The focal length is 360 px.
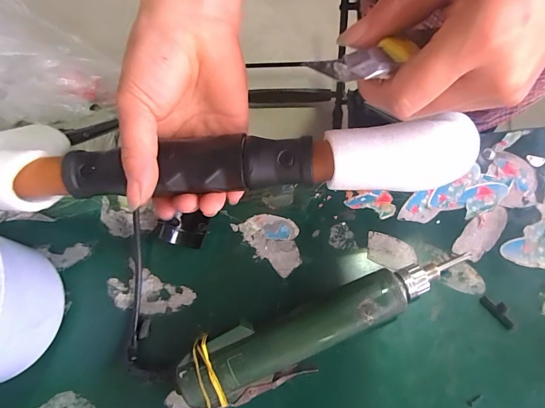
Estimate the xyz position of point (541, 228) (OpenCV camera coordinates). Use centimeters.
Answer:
(24.0, 2.2, 30.1)

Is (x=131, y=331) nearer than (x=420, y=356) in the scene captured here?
No

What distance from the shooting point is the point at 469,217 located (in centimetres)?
31.3

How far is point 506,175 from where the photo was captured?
0.32 m

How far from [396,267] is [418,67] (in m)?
0.19

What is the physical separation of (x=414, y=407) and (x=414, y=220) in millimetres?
157

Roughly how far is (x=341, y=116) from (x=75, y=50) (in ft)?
2.90

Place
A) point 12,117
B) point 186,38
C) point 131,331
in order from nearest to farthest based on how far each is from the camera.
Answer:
point 186,38 → point 131,331 → point 12,117

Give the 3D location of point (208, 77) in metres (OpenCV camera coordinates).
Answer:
(-0.039, -0.078, 0.235)

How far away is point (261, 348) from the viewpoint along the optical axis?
0.880 feet

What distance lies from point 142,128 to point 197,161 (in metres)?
0.04

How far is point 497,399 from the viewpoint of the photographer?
0.27 meters

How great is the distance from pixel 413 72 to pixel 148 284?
275 mm

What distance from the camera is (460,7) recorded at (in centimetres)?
15.9

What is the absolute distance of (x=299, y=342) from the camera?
10.50 inches

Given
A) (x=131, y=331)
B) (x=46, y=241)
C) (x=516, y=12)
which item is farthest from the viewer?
(x=46, y=241)

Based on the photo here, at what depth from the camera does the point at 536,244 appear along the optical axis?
0.980 ft

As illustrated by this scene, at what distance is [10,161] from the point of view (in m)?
0.26

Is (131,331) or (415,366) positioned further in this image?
(131,331)

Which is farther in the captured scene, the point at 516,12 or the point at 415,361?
the point at 415,361

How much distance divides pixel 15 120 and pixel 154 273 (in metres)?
0.96

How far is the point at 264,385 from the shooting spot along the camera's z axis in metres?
0.27

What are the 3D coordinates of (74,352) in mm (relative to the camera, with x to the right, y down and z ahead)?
(-167, 128, 322)
